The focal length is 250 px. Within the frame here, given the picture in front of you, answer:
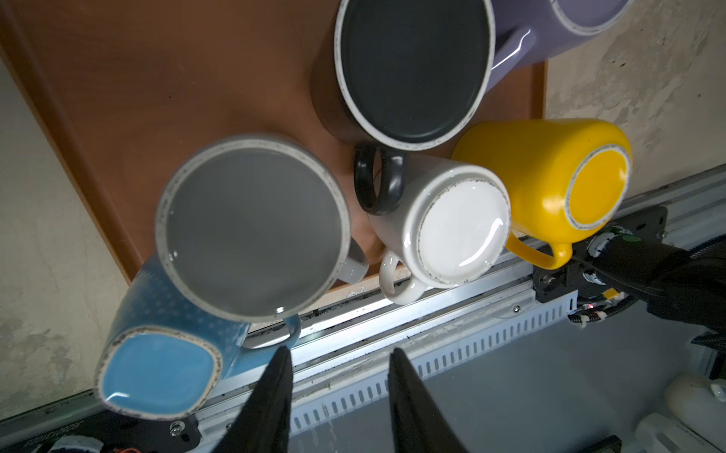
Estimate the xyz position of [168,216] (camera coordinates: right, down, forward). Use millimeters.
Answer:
(-66, -1, 94)

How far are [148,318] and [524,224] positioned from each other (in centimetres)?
22.7

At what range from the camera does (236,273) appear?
0.106 m

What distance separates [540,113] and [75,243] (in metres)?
0.405

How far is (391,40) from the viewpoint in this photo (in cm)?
11.5

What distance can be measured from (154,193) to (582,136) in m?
0.290

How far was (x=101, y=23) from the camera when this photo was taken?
0.518 feet

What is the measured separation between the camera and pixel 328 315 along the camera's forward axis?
0.875ft

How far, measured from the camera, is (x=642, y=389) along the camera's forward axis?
0.448m

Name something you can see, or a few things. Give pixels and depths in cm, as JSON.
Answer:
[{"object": "tray", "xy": [157, 78], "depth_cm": 17.2}, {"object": "upside-down grey mug", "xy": [252, 223], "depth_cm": 10.2}]

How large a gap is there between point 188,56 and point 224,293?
159 millimetres

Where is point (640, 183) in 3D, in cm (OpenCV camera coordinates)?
(36.4, -4.1, 31.6)

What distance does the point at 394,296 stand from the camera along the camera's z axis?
0.653ft

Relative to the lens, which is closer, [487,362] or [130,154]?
[130,154]

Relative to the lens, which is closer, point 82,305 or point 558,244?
point 558,244

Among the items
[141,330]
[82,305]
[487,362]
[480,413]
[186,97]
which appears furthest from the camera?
[480,413]

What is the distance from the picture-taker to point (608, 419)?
0.447 meters

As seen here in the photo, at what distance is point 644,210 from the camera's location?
324mm
